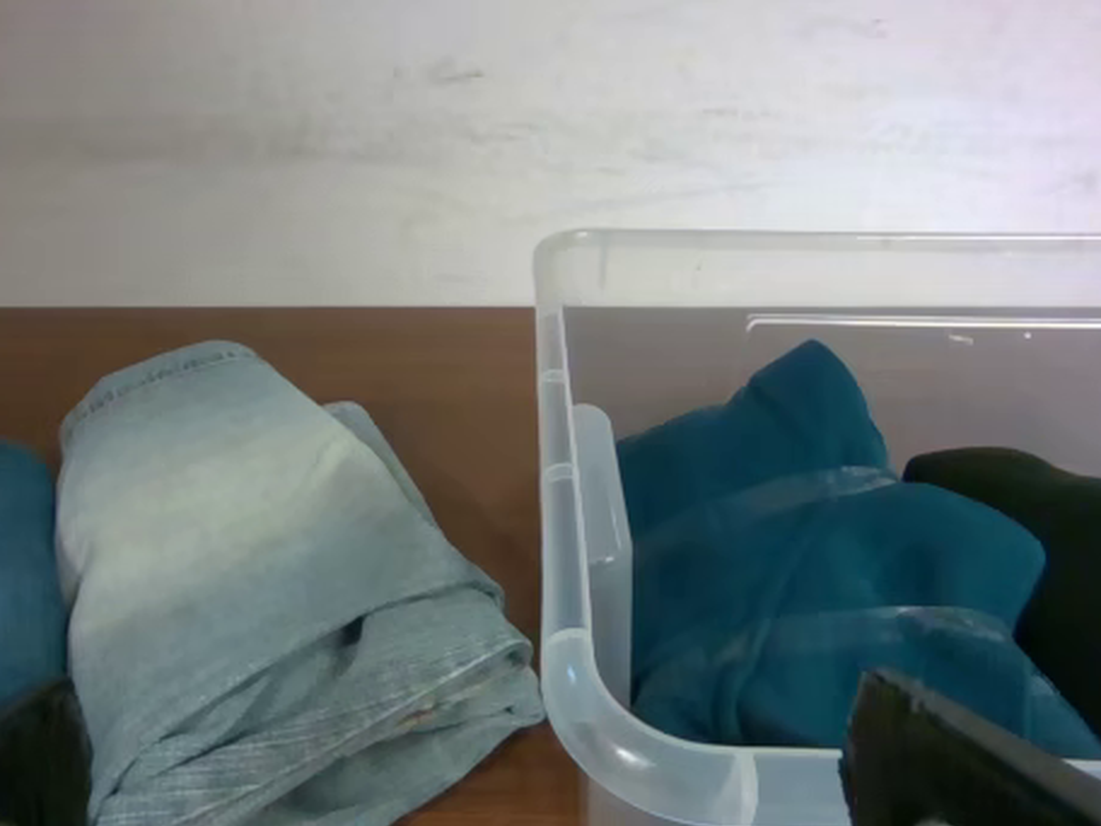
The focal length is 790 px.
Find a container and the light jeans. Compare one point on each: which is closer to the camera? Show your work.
Container: pixel (1046, 346), depth: about 35.6 cm
Light jeans: pixel (303, 655), depth: about 26.0 cm
Depths: 26.0 < 35.6
Closer to the camera: light jeans
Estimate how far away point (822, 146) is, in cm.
55.3
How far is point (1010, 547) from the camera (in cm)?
25.3
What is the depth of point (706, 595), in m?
0.270
